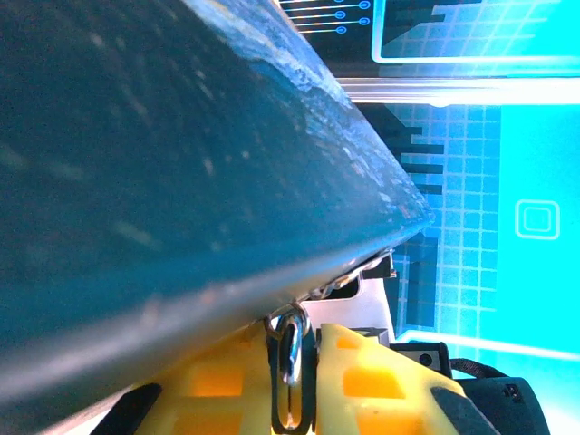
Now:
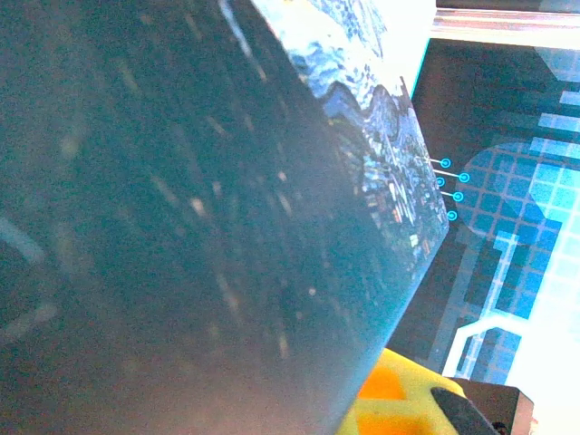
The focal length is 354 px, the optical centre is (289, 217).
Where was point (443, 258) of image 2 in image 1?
hidden
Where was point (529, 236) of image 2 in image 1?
[417, 254]
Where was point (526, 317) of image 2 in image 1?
[432, 325]
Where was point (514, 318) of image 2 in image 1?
[423, 329]
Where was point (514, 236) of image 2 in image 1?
[405, 256]
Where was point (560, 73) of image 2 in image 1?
[406, 122]
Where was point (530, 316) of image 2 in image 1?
[434, 324]
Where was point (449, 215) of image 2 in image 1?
hidden
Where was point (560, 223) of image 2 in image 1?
[436, 239]
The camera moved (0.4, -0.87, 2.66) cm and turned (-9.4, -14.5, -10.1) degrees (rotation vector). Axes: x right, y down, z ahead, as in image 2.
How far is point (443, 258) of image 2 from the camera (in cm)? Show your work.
Same point in image 1: hidden, so can't triangulate
Depth by eye ≈ 65.4 cm
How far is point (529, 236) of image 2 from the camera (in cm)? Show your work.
Same point in image 1: (417, 254)
Lens distortion: small
Without the rotation = (417, 254) rotated by (9.4, 14.5, 10.1) degrees = (524, 230)
Shift in y = 230 − 236 = -6 px, too small to triangulate
Depth by eye ≈ 60.0 cm
